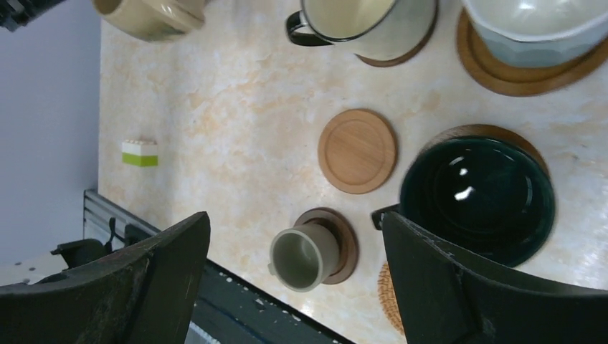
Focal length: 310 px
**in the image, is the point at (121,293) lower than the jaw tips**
Yes.

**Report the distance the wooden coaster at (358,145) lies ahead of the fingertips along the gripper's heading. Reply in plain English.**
15.4 centimeters from the fingertips.

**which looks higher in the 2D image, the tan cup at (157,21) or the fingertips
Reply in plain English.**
In the 2D image, the tan cup at (157,21) appears higher than the fingertips.

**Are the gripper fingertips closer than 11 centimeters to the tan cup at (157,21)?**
no

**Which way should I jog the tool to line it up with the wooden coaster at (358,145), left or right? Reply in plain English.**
Right, that's it.

